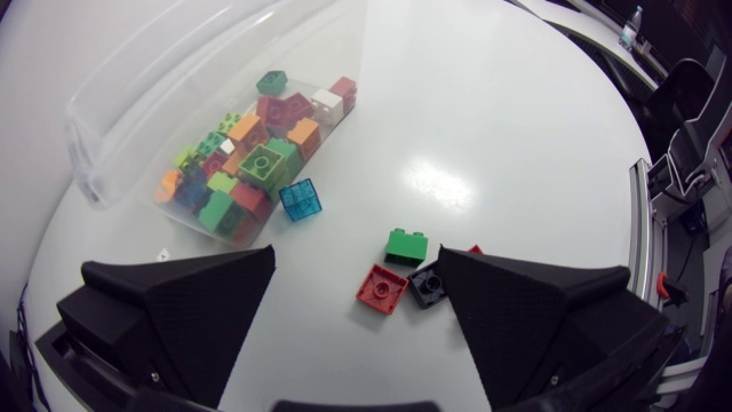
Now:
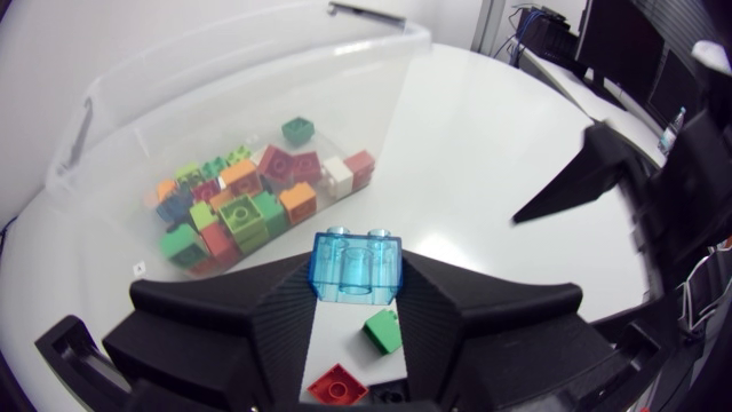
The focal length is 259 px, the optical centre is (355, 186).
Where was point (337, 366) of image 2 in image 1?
[375, 266]
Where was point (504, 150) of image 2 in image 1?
[466, 57]
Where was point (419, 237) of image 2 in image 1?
[410, 141]
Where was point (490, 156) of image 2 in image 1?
[453, 64]
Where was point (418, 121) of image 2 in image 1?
[379, 48]
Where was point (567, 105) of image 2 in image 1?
[519, 13]
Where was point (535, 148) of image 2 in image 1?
[494, 51]
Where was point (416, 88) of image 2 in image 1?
[370, 21]
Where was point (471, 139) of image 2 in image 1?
[433, 53]
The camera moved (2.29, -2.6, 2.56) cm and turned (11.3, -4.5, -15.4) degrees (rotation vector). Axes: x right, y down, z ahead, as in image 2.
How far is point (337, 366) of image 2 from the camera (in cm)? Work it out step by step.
Match in image 1: (375, 266)
Lens distortion: too large to triangulate
Depth ≈ 15.6 cm
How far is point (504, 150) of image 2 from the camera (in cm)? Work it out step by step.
Match in image 1: (466, 57)
Lens distortion: too large to triangulate
Depth ≈ 36.5 cm
